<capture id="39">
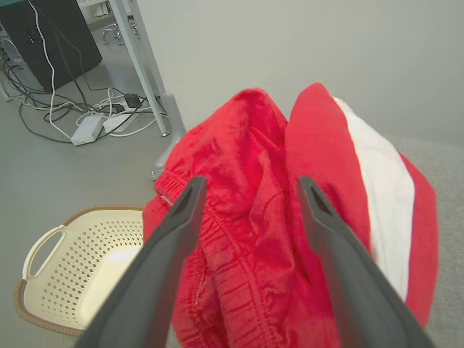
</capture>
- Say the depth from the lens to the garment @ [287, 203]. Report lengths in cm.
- 12.7 cm
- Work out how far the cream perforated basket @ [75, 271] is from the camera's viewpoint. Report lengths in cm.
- 56.8 cm
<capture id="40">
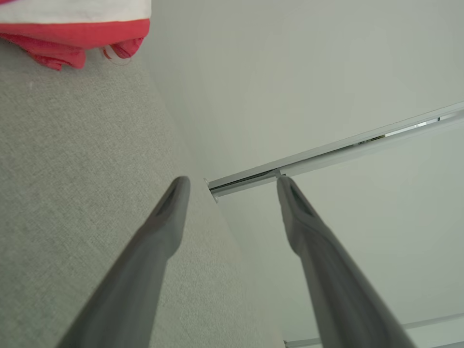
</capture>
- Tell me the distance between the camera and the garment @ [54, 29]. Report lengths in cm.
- 15.4 cm
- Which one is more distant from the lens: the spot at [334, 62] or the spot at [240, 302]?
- the spot at [334, 62]
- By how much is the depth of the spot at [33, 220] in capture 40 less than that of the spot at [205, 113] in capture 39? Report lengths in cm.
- 60.9 cm
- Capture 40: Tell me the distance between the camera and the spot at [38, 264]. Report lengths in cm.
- 15.0 cm
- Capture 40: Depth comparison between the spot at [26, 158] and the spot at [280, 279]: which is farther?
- the spot at [280, 279]
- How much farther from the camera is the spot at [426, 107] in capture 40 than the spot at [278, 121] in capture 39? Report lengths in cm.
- 48.9 cm
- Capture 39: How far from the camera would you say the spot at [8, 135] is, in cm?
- 124.1 cm
